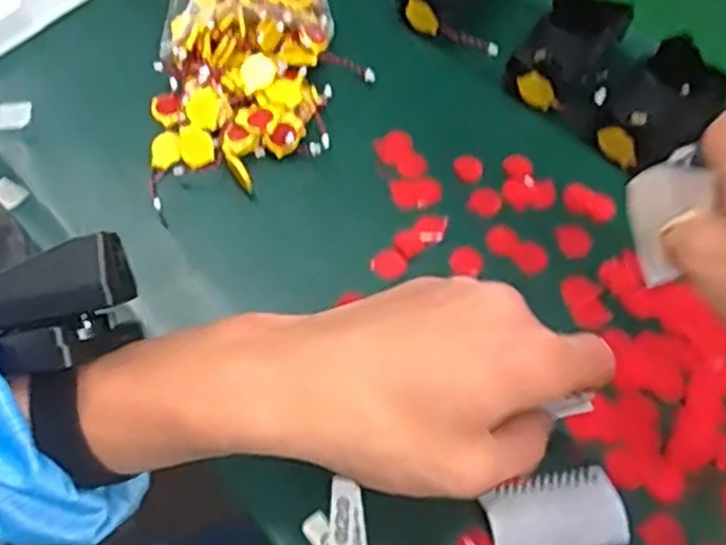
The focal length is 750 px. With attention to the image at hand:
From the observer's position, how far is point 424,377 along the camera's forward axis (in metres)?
0.261

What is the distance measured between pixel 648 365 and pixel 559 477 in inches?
2.86

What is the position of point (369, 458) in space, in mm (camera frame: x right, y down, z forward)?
(1, 62, 263)

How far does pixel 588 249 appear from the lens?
41.0 cm

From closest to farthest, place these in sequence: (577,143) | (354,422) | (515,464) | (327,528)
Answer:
(354,422) → (515,464) → (327,528) → (577,143)

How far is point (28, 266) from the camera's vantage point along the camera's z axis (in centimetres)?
27.2

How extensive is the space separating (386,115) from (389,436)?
235 millimetres

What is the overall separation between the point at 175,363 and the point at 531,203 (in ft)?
0.748

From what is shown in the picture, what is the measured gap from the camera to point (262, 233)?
0.410 metres

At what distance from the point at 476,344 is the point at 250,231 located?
0.184m

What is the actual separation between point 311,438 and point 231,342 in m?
0.047

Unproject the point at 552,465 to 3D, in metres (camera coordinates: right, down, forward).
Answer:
(0.080, 0.083, 0.353)

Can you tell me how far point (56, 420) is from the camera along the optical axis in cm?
28.1

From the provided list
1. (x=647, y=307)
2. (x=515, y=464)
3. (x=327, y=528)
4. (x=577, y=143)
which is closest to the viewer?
(x=515, y=464)

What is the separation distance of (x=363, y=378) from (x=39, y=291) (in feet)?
0.408

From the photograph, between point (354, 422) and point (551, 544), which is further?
point (551, 544)

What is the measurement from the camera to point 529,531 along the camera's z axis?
34.0 centimetres

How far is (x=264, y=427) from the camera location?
26.1 centimetres

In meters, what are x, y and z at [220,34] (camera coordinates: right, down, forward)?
(-0.086, -0.143, 0.435)

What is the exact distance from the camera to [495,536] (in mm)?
338

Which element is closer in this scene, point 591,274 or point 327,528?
point 327,528

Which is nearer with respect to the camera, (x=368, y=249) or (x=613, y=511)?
(x=613, y=511)

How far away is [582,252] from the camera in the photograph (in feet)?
1.343
